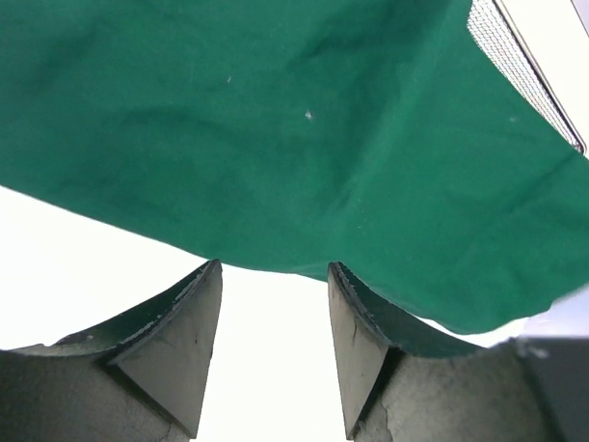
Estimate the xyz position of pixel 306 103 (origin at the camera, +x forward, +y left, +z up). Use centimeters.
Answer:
(30.9, -0.9, 9.5)

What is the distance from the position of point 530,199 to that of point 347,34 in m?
0.273

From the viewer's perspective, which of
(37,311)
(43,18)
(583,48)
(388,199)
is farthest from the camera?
(583,48)

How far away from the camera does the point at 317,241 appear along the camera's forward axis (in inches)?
12.83

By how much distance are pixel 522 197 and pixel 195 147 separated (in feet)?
1.140

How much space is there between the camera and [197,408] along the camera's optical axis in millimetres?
109

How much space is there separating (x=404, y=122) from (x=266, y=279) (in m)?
0.194

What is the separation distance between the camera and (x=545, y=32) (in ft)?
1.528

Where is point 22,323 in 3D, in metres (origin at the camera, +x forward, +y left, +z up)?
(0.272, 0.200, -0.075)

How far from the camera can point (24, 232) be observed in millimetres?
250

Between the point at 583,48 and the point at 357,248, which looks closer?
the point at 357,248

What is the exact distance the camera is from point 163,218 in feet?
0.965

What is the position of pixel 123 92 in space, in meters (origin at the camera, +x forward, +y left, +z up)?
(0.247, 0.113, 0.085)

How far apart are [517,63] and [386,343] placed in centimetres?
42.9

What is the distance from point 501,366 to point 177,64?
10.74 inches

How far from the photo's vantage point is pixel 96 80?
0.236 metres

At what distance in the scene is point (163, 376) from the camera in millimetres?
79

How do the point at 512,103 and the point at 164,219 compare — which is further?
the point at 512,103

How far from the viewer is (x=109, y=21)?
227 mm

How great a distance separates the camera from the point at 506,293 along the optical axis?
0.465 meters

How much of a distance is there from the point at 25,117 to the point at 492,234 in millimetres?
444

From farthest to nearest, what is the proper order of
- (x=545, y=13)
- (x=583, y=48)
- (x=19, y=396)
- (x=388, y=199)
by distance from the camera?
(x=583, y=48) > (x=545, y=13) > (x=388, y=199) > (x=19, y=396)

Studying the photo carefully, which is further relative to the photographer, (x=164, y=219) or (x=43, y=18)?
(x=164, y=219)
